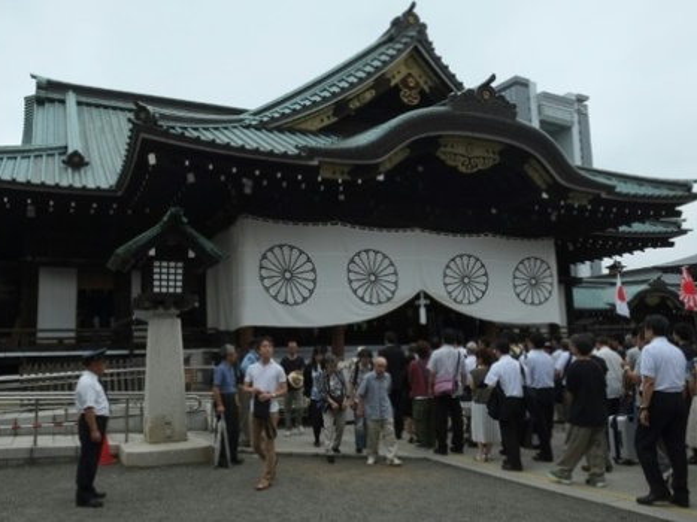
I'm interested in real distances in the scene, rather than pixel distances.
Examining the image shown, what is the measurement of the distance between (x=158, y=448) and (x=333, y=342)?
6235mm

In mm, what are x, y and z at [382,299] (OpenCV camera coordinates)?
(796, 884, 14673)

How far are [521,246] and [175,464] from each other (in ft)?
36.8

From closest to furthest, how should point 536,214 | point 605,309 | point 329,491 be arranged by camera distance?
point 329,491, point 536,214, point 605,309

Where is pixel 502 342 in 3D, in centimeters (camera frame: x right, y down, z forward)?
(211, 111, 869)

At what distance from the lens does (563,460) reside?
727 cm

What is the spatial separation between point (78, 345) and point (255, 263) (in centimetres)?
453

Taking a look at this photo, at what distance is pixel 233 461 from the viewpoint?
28.6 feet

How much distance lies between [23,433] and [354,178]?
7676 mm

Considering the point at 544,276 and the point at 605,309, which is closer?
the point at 544,276

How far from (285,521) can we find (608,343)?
5924mm

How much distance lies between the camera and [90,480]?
21.5 feet

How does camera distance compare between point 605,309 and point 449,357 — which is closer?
point 449,357

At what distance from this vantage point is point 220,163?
11896 millimetres

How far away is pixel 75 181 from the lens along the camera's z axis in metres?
14.1

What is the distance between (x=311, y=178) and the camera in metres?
13.0

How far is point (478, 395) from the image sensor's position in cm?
908

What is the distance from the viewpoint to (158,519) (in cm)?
605

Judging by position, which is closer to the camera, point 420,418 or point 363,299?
point 420,418

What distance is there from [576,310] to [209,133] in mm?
17355

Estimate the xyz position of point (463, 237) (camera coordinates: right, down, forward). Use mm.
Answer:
(2912, -588, 16054)

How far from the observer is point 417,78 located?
16.3 metres

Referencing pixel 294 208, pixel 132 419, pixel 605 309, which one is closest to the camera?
pixel 132 419
